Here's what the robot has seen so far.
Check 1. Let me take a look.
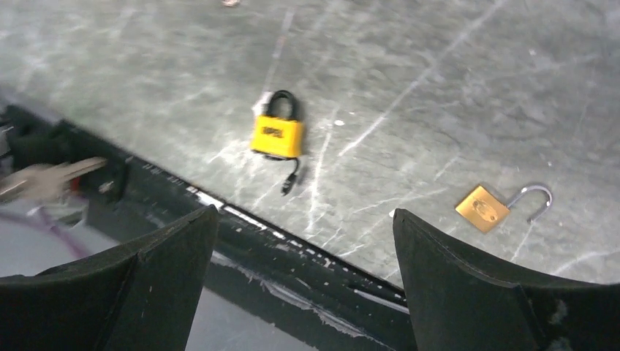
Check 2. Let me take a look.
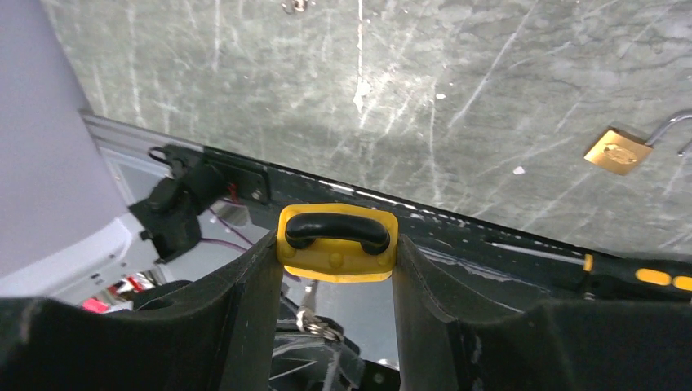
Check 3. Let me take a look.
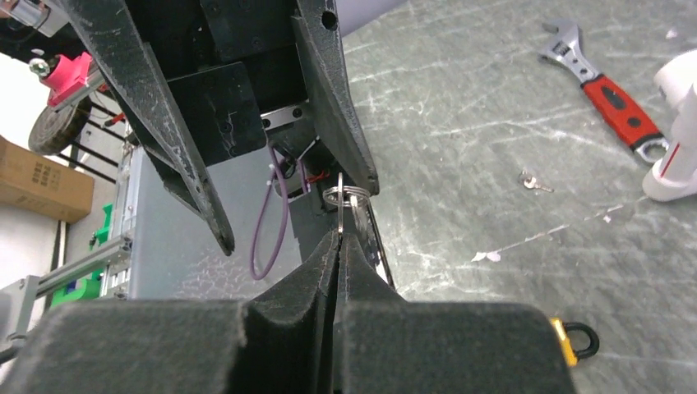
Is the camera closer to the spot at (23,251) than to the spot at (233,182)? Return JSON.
{"value": false}
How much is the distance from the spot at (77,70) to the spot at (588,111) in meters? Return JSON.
{"value_m": 1.409}
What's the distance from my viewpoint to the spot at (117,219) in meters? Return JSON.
{"value_m": 0.788}
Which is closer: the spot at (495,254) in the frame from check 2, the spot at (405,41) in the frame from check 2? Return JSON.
{"value": "spot at (405,41) in the frame from check 2"}
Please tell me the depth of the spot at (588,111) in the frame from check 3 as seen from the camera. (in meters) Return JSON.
{"value_m": 0.445}
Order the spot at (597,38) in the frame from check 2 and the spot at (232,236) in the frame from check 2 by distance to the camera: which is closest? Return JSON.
{"value": "spot at (597,38) in the frame from check 2"}
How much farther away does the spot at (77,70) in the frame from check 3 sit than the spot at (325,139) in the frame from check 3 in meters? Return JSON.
{"value_m": 0.948}
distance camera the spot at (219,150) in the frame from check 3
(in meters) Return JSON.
{"value_m": 0.195}
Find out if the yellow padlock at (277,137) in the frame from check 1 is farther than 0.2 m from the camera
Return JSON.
{"value": true}
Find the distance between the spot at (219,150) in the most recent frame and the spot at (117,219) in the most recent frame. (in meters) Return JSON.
{"value_m": 0.751}
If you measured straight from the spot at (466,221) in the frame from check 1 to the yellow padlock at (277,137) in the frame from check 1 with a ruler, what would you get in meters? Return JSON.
{"value_m": 0.199}
